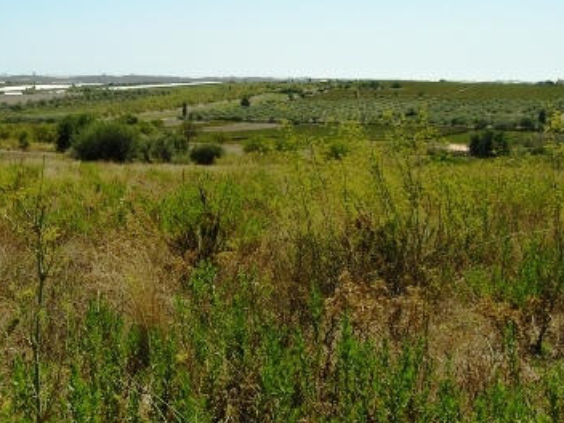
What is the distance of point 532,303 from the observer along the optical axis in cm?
459

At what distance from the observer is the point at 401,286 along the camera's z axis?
16.6 ft

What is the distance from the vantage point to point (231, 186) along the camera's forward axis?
6.57 m

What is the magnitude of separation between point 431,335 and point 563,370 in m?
1.00

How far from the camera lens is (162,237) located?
563 cm

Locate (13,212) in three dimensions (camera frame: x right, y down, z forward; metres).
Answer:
(-1.97, 0.01, 4.67)

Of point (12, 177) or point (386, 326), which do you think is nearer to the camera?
point (386, 326)

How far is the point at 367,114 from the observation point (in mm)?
6187

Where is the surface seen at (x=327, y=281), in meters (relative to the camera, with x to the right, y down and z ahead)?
(0.31, 0.49, 4.97)

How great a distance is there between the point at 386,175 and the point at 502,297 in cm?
137

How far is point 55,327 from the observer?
3.74m

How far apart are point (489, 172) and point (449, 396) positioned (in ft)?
18.8

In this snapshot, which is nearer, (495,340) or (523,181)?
(495,340)

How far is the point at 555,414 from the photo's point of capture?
253cm

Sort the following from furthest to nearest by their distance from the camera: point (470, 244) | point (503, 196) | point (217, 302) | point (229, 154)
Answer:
point (229, 154)
point (503, 196)
point (470, 244)
point (217, 302)

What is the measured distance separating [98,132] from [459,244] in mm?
25347

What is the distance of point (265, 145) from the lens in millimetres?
6359

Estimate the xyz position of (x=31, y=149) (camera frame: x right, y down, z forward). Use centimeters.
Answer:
(-1256, -305, 3172)

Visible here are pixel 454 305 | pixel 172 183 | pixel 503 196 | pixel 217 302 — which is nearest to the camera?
pixel 217 302

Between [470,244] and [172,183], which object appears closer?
[470,244]

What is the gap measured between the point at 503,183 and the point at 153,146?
79.9 ft

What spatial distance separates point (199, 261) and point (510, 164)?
170 inches

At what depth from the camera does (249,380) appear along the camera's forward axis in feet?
9.99
